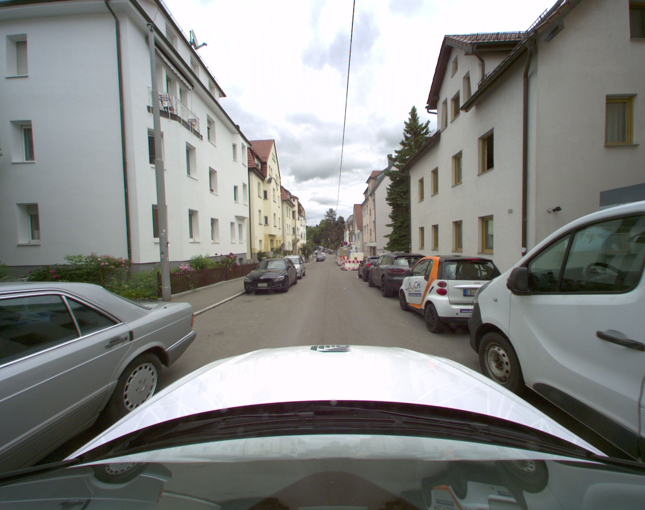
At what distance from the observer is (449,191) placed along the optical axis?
11.2 meters

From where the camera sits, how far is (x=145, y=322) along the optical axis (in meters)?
2.47

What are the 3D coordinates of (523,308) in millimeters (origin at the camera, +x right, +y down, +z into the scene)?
(1923, 529, 2361)

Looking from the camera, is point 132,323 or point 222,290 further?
point 222,290

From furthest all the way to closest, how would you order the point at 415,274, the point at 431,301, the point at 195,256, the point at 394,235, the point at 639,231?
the point at 394,235
the point at 195,256
the point at 415,274
the point at 431,301
the point at 639,231

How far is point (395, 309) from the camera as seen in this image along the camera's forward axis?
265 inches

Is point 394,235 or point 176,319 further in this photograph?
point 394,235

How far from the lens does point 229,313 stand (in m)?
6.75

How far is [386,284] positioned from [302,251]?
48.5 metres

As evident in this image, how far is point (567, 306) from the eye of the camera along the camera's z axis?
1.93 m

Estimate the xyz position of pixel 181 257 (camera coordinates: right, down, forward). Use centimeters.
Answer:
(-665, 16, 1103)

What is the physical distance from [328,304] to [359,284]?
17.4ft

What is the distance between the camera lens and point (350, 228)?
67164mm

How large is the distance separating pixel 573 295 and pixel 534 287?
1.49 feet

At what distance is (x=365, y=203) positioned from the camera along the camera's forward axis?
127 ft

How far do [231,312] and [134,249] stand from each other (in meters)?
5.90

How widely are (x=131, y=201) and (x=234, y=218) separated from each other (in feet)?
31.3

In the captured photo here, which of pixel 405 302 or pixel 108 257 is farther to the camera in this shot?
pixel 108 257

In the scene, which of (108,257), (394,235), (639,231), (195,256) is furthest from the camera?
(394,235)

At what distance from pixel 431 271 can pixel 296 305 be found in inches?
161

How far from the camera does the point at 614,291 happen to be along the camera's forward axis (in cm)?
162

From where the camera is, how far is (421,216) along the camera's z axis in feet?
48.3

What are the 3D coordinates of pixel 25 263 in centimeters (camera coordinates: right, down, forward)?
(-1202, 39, 963)
